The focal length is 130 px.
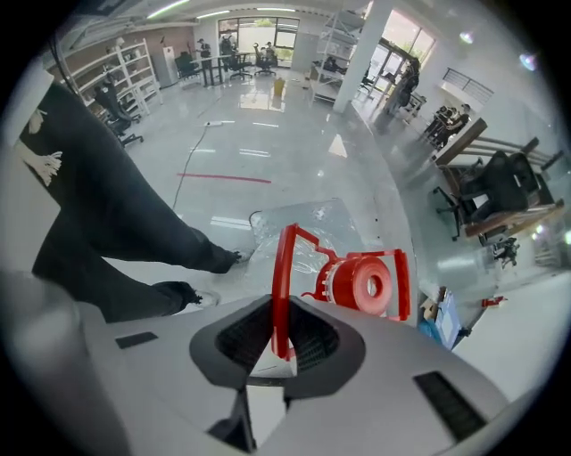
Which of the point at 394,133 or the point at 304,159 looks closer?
the point at 304,159

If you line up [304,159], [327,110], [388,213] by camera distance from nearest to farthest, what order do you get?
[388,213] < [304,159] < [327,110]

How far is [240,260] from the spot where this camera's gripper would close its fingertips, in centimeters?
74.9

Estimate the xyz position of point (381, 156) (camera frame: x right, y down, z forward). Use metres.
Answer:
(1.006, -0.753, 1.114)

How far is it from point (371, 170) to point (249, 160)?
1293 mm

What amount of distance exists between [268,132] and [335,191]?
1018mm

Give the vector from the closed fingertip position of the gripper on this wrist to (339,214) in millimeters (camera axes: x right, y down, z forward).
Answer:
(368, -150, 731)

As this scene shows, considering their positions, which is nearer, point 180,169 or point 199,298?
point 199,298

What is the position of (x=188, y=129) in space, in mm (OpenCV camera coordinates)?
(-1177, -1234, 1232)

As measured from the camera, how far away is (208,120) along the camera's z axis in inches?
52.17

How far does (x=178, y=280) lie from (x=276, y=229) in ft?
2.44

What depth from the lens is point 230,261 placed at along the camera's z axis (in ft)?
2.38

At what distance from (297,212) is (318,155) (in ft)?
2.95

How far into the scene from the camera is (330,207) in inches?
33.20

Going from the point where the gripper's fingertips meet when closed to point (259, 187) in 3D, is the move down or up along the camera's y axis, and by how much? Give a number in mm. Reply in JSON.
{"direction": "up", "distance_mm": 391}

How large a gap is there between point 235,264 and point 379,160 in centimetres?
164.5

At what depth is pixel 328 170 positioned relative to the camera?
1.24 metres

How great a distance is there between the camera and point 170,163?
3.373 ft

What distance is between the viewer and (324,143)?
141.0cm

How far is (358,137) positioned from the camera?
151.9cm

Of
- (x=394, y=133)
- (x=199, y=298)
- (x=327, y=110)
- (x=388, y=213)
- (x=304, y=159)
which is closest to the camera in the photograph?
(x=199, y=298)

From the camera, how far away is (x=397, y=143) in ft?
4.48

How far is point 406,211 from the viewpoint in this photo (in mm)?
851

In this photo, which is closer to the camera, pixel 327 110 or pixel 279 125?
pixel 279 125

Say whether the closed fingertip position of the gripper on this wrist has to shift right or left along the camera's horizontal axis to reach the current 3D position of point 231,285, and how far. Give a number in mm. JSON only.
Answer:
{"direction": "left", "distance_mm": 321}

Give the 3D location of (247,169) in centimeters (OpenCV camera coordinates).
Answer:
(-31.9, -52.3, 110.6)

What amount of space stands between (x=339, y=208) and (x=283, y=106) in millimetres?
1995
